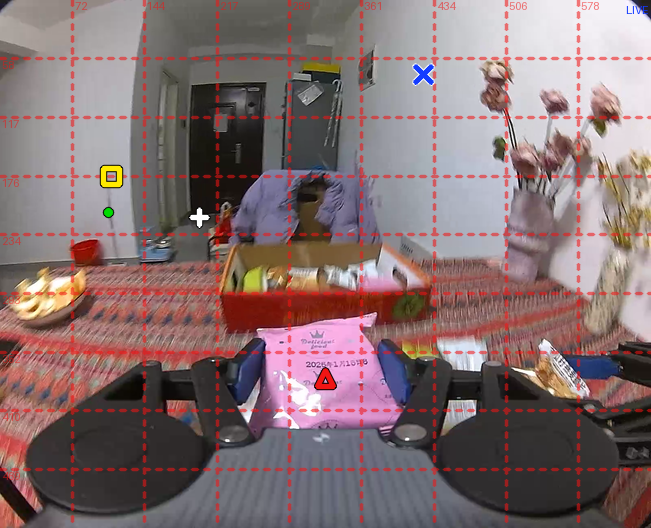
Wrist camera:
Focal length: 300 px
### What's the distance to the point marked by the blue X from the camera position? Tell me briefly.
About 4.2 ft from the camera.

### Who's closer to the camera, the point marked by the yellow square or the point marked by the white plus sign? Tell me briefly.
It's the point marked by the yellow square.

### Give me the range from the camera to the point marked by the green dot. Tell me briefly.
It's about 7.5 ft away.

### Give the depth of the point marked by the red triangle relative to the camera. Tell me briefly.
0.4 ft from the camera.

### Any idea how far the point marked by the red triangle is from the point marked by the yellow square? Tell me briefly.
Best guess: 9.7 ft.

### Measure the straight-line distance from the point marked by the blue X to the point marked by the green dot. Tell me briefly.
It comes to 9.0 ft.

